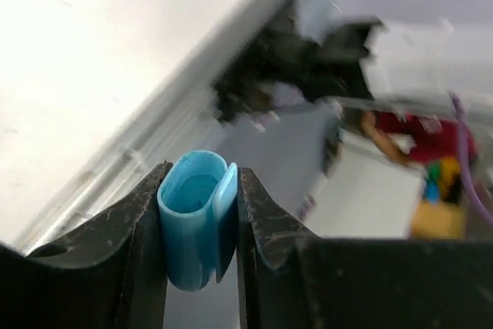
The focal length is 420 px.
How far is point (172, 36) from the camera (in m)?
0.373
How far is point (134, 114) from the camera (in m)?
0.358
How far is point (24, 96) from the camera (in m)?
0.263
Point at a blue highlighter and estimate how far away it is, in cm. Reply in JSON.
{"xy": [198, 190], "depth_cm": 12.4}
